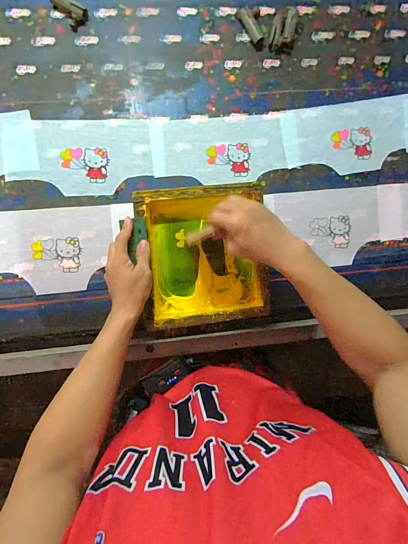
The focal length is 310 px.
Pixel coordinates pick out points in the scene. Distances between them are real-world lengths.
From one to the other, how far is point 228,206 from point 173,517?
1.185 feet

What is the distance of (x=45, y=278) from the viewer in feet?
1.859

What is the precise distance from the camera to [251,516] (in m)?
0.242

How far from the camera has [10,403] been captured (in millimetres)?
658

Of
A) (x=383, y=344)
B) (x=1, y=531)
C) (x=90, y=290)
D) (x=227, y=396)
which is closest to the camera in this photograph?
(x=1, y=531)

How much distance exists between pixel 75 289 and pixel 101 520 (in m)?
0.398

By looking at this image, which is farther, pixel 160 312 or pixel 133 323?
pixel 160 312

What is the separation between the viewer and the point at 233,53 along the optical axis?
59.3 cm

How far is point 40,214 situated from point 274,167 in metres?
0.444

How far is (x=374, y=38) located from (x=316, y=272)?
0.530m

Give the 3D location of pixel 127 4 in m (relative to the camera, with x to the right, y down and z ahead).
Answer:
(-0.142, -0.496, 0.575)

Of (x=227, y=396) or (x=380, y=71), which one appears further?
(x=380, y=71)

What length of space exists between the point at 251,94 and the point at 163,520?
0.659 m

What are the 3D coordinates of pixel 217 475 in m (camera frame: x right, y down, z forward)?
(0.013, 0.190, 0.290)

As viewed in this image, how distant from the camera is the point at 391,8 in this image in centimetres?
61.7

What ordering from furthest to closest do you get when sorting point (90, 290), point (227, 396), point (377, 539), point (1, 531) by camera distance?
point (90, 290)
point (227, 396)
point (1, 531)
point (377, 539)

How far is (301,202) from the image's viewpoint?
0.605 metres

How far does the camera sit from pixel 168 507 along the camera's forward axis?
261mm

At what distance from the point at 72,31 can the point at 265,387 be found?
71.6 cm

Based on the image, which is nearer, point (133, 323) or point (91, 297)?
point (133, 323)

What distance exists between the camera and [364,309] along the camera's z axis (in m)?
0.414

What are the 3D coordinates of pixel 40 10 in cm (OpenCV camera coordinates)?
(-29.4, -47.0, 55.8)

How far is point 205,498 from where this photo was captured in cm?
26.8
